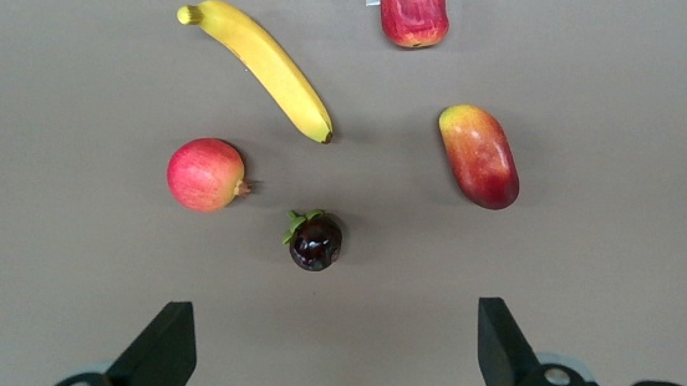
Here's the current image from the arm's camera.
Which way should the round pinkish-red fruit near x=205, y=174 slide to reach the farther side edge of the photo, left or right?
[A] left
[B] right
[B]

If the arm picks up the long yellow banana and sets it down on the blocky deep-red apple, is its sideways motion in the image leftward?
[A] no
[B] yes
[A]

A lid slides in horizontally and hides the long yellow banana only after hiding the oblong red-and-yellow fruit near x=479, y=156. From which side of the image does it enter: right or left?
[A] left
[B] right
[B]

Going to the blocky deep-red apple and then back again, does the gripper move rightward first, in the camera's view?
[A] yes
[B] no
[A]

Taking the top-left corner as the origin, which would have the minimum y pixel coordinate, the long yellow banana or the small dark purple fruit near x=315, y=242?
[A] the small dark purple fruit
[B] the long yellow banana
[B]

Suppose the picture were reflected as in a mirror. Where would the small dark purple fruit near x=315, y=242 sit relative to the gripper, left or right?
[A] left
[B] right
[B]

